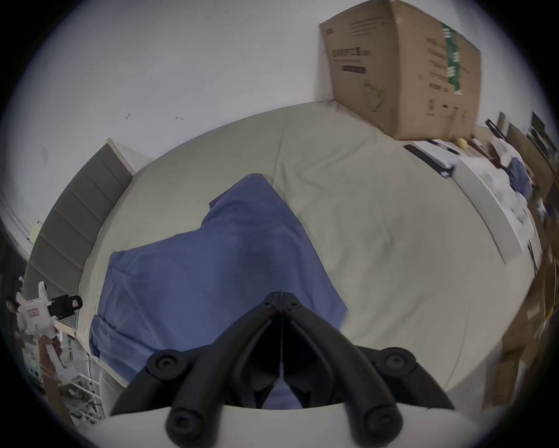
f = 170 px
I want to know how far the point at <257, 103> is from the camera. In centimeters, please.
77.2 cm.
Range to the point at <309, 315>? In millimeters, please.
77 mm.
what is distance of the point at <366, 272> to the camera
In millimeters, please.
214 mm.
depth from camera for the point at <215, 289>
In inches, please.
9.7 in.
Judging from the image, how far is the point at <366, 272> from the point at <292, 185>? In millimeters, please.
230 mm.
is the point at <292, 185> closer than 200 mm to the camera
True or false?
False.
